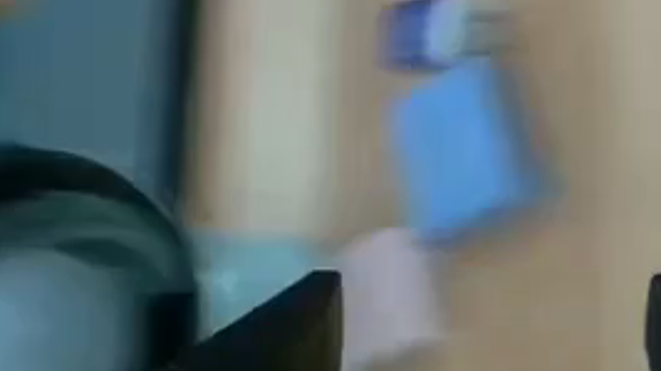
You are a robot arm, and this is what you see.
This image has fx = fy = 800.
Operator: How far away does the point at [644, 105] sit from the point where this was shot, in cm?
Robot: 26.6 centimetres.
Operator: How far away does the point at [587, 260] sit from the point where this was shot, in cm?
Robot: 27.4 centimetres.
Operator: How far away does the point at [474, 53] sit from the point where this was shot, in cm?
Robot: 30.2 centimetres.
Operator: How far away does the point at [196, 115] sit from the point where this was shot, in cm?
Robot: 44.9 centimetres.
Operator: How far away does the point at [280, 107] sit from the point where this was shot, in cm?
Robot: 40.0 centimetres.
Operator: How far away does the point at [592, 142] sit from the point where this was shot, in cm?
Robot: 27.8 centimetres.
